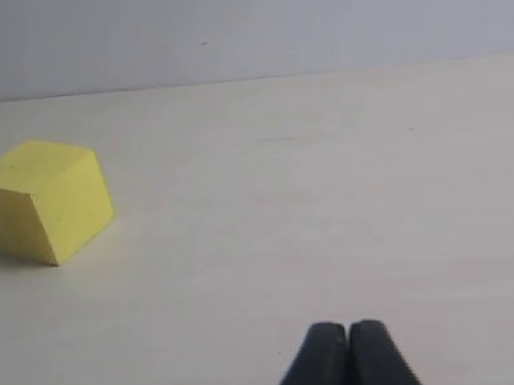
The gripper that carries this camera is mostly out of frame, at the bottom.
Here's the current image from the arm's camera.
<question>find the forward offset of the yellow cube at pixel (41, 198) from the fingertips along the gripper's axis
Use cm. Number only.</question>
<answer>29.5</answer>
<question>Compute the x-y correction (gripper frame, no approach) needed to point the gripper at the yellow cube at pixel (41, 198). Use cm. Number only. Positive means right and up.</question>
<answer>-19.0, -8.0</answer>
